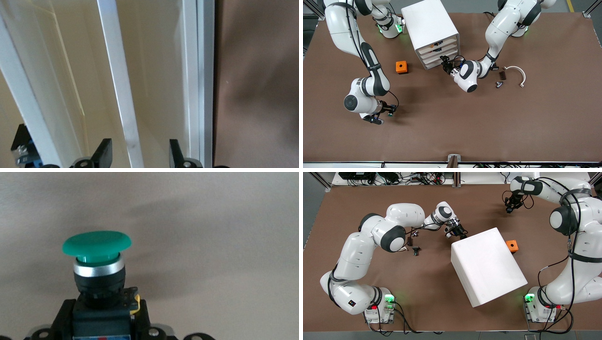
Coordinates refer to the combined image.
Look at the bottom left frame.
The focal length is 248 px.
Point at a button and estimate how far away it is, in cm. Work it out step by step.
Position in the image: (96, 245)
Opposite edges: (62, 246), (129, 246)
Apparent size = 129 - 62 = 67 px
True size: about 3.8 cm
Distance = focal length * true size / apparent size = 248 * 3.8 / 67 = 14.1 cm
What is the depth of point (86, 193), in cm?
18.8
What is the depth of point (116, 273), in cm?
13.6
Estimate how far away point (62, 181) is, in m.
0.188
